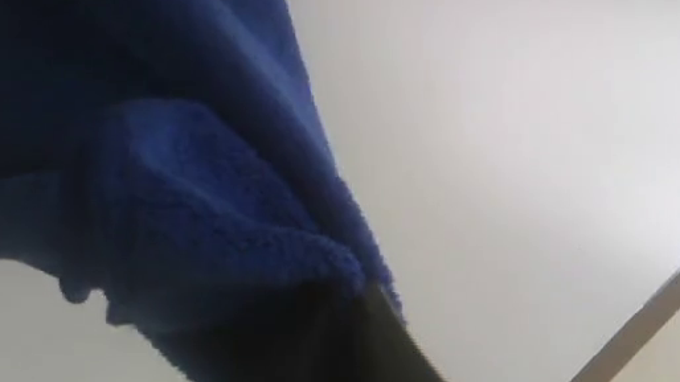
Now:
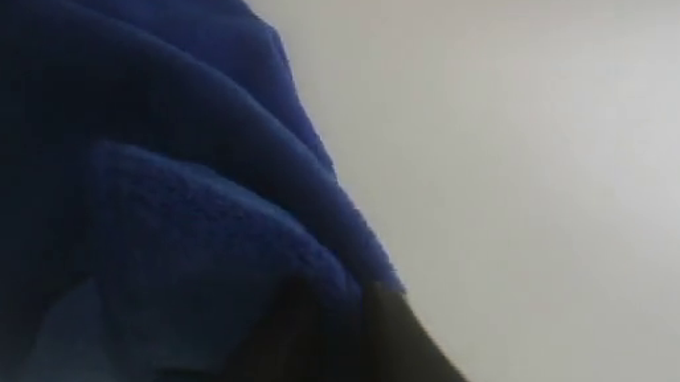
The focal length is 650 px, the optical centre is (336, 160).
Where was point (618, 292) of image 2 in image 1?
[502, 228]
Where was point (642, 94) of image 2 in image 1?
[563, 63]
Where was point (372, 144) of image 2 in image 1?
[341, 61]
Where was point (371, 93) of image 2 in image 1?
[350, 11]
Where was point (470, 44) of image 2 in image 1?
out of view
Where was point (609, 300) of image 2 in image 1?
[494, 234]
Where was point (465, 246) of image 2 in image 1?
[396, 169]
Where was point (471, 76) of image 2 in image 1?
[437, 15]
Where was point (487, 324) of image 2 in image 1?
[397, 240]
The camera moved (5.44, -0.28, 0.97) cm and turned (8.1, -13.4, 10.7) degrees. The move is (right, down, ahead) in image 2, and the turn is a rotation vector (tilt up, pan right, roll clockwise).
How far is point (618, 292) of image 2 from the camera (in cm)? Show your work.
In image 1: (502, 228)
Lens distortion: small
Without the rotation = (502, 228) rotated by (-8.1, 13.4, -10.7) degrees = (704, 283)
Disparity in x = 704 - 618 = 86 px
Pixels from centre = 704 - 336 = 368 px
Depth = (focal length * move right - pixels from centre * move ahead) / disparity = (650 * 5.44 - 368 * 0.97) / 86 = (3536 - 356.96) / 86 = 3179.04 / 86 = 37.0 cm
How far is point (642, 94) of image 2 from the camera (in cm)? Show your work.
In image 1: (563, 63)
Lens distortion: small
Without the rotation = (563, 63) rotated by (-8.1, 13.4, -10.7) degrees = (729, 90)
Disparity in x = 729 - 642 = 87 px
Pixels from centre = 729 - 336 = 393 px
Depth = (focal length * move right - pixels from centre * move ahead) / disparity = (650 * 5.44 - 393 * 0.97) / 87 = (3536 - 381.21) / 87 = 3154.79 / 87 = 36.3 cm
